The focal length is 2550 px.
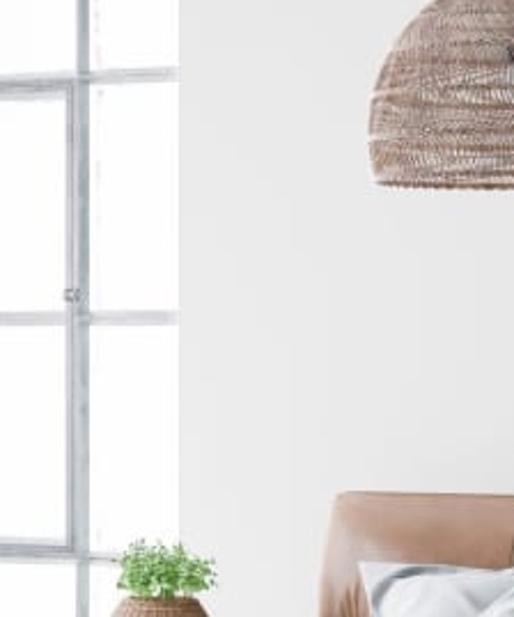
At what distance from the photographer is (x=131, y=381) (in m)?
7.61

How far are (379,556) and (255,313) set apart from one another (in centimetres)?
84

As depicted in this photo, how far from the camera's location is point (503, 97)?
5.29 metres

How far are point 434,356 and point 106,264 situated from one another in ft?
3.97

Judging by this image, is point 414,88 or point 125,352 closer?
point 414,88

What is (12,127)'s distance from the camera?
309 inches

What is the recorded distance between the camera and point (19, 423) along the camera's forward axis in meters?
7.80

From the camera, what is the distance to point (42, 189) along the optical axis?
25.5ft

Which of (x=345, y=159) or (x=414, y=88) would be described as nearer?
(x=414, y=88)

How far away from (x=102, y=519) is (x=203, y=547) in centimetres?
52

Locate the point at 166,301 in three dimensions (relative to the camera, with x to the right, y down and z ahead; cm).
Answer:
(-27, -2, 757)

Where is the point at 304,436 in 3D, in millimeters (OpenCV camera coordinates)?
(131, 359, 7116)

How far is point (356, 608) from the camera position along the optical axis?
679cm

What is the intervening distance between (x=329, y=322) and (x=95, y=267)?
92cm

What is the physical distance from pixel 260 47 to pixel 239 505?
130cm

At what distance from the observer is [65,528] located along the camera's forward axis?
768 cm

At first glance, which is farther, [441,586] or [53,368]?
[53,368]

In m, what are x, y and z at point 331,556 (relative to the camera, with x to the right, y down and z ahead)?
(0.20, 0.67, 6.85)

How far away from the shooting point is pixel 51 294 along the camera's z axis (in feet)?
25.4

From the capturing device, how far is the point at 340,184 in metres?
7.09

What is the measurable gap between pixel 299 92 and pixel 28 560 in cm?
170
